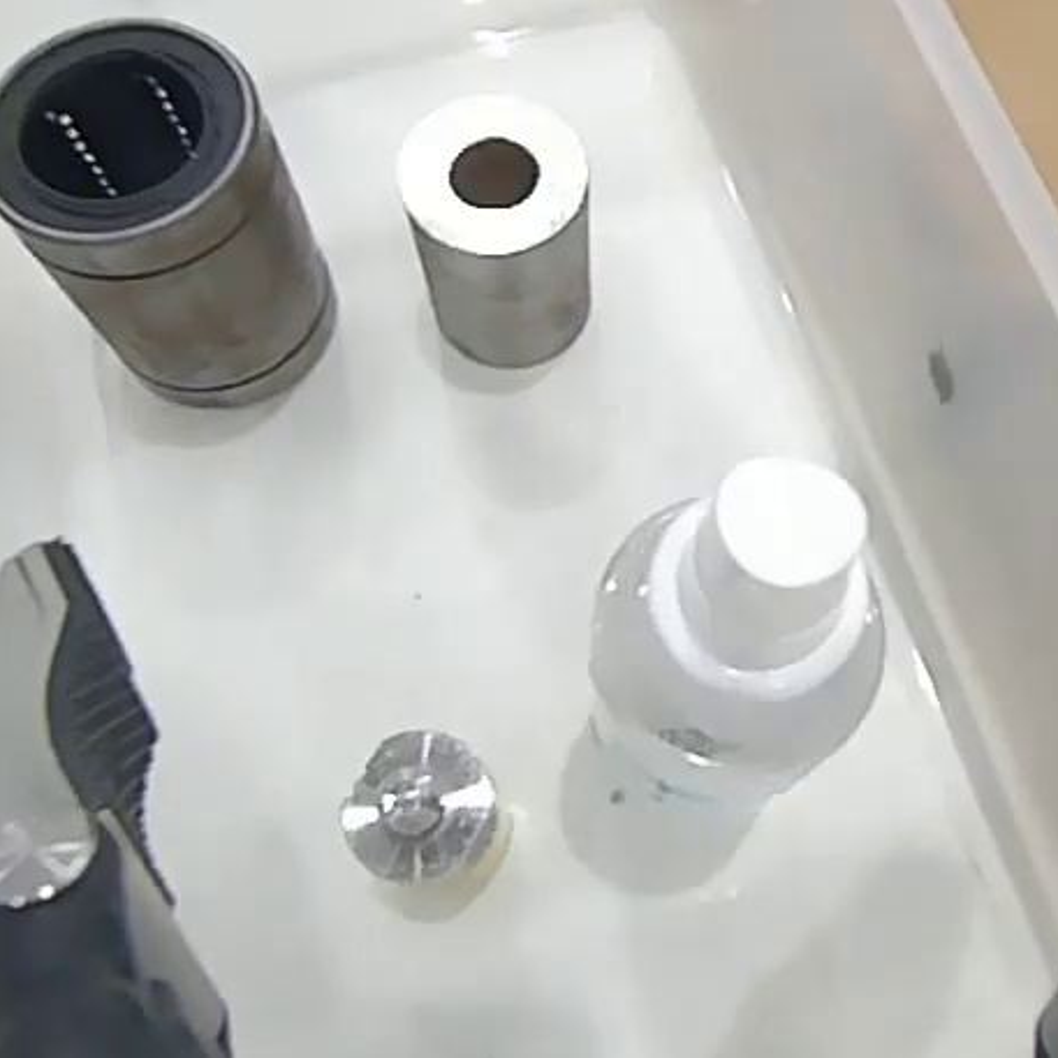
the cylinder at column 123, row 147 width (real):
4.9 cm
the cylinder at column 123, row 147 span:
8.2 cm
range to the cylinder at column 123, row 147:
22.9 cm
